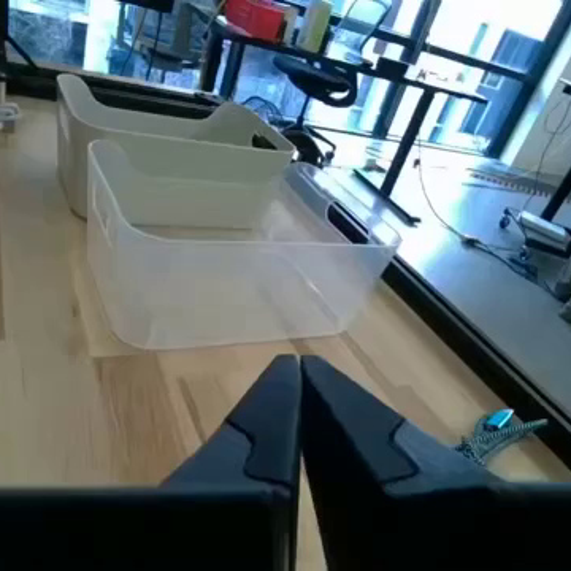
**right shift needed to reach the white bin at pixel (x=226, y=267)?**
no

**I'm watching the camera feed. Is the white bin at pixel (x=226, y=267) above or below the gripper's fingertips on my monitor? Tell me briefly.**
The white bin at pixel (x=226, y=267) appears above the gripper's fingertips in the image.

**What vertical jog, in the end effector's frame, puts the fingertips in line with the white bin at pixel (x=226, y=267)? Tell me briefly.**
It's 3.5 cm down.

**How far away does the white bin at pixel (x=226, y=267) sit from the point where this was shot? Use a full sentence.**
From where the picture was taken, the white bin at pixel (x=226, y=267) is about 28.8 cm away.

